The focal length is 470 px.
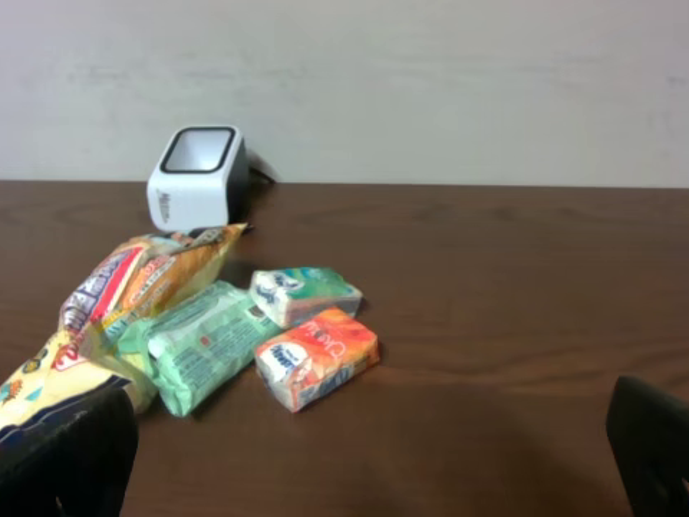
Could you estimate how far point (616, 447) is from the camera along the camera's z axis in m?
0.09

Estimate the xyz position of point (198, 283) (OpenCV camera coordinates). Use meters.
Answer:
(-0.110, 0.019, 0.356)

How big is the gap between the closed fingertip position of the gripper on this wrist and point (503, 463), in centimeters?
20.3

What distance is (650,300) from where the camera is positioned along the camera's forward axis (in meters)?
0.37

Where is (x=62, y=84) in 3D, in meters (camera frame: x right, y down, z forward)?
(-0.361, -0.224, 0.605)

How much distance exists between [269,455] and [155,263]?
0.513 feet

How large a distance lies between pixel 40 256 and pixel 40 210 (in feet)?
0.42

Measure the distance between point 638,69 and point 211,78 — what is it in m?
0.50

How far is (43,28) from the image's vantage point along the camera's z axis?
0.57 meters

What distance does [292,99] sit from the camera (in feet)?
1.89

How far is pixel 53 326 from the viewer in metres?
0.39

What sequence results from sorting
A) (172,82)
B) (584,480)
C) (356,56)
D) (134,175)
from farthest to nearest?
(134,175) > (172,82) > (356,56) > (584,480)

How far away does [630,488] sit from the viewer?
86mm

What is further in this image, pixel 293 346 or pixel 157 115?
pixel 157 115

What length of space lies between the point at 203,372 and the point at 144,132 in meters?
0.44

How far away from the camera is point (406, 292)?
403 mm

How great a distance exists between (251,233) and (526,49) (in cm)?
36.8

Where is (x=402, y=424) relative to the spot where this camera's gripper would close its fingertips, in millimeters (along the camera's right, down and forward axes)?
(33, 68, 192)

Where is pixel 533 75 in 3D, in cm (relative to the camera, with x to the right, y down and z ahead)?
(21.7, -21.0, 52.4)

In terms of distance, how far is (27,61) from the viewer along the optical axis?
596 millimetres

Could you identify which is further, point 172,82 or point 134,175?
point 134,175

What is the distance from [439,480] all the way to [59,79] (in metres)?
0.65

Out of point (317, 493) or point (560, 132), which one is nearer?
point (317, 493)

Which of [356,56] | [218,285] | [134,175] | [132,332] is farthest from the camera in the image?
[134,175]

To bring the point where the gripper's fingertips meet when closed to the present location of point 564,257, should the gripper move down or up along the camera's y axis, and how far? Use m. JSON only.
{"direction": "up", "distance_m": 0.035}

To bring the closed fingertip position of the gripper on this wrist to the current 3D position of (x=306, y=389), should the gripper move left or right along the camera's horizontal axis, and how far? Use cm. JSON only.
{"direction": "left", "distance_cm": 2.7}

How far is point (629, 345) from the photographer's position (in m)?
0.33
